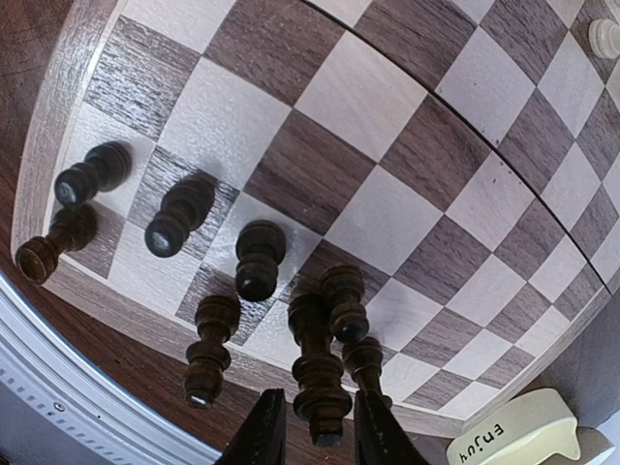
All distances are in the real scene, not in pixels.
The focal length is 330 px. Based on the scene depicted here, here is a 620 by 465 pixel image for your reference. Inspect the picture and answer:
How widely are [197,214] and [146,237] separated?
0.72 inches

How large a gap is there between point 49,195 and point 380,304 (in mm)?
132

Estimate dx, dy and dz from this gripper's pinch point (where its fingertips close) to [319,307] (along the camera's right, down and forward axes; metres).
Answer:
(0.000, -0.027, 0.022)

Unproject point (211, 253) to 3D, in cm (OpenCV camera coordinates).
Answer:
(-3.5, 0.8, 10.8)

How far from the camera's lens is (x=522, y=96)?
90 millimetres

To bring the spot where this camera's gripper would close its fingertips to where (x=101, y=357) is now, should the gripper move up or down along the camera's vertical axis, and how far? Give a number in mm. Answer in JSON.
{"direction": "down", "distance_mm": 24}

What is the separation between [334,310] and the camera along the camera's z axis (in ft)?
0.323

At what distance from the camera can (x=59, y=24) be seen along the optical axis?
2.68 inches

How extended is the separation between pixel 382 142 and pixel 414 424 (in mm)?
166

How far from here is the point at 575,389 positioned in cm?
23.6

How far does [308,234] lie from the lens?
10.7 centimetres

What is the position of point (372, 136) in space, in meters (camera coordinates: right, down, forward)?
(0.017, -0.028, 0.094)

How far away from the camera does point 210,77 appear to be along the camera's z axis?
0.083 meters

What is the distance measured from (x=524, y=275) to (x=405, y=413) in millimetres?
100

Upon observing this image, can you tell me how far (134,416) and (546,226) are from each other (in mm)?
275

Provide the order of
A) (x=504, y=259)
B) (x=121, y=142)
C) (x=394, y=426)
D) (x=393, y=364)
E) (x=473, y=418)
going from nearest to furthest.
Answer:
(x=394, y=426) → (x=121, y=142) → (x=504, y=259) → (x=393, y=364) → (x=473, y=418)

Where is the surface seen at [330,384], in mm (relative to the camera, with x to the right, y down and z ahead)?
(5, 44, 87)

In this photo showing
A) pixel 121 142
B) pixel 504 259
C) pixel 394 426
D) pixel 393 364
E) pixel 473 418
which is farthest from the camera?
pixel 473 418

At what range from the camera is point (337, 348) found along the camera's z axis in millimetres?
132

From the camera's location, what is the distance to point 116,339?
6.08 inches

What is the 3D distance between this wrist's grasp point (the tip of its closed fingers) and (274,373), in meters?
0.049

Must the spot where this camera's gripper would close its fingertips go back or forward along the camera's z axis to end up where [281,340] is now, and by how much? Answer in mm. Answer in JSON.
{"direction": "forward", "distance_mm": 35}

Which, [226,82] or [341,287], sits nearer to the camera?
[226,82]

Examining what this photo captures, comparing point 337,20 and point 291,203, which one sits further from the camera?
point 291,203

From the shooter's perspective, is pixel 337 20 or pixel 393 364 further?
pixel 393 364

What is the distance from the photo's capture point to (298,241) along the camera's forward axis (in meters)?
0.108
